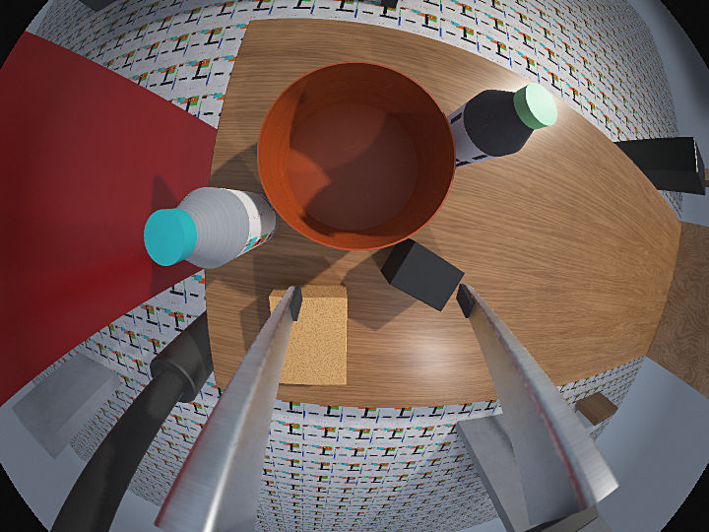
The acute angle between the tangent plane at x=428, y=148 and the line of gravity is 6°.
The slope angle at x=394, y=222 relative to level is 82°.
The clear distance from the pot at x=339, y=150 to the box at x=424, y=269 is 1.5 cm.
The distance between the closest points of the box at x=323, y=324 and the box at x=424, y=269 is 4.3 cm.
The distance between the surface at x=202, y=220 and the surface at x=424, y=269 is 19.2 cm.
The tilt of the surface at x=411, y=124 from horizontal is 83°.
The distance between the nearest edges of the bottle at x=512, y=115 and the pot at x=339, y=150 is 0.6 cm.
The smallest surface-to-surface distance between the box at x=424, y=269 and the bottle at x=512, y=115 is 9.2 cm.
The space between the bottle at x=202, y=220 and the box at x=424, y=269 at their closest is 12.5 cm.
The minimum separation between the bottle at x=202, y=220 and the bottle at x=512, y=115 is 17.9 cm.
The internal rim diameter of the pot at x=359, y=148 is 15.7 cm.
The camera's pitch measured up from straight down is 14°.
